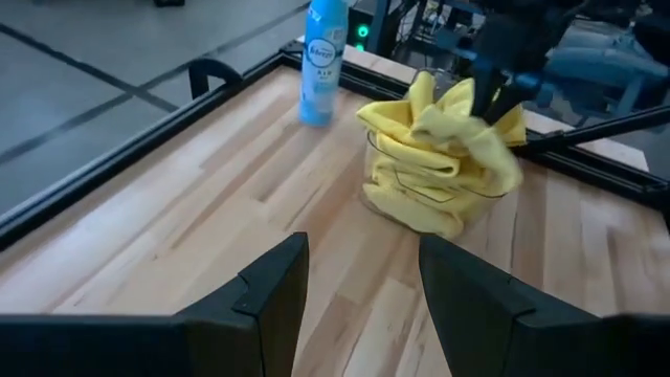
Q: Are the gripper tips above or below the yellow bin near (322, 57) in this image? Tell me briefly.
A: In the image, the gripper tips are below the yellow bin near (322, 57).
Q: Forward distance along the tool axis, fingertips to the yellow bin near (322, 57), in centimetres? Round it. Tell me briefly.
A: Still 42 cm.
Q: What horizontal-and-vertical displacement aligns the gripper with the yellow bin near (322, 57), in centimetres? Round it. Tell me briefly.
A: 3 cm to the left and 7 cm up, roughly.
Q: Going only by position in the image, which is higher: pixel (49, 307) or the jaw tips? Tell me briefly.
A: In the image, the jaw tips appear higher than pixel (49, 307).
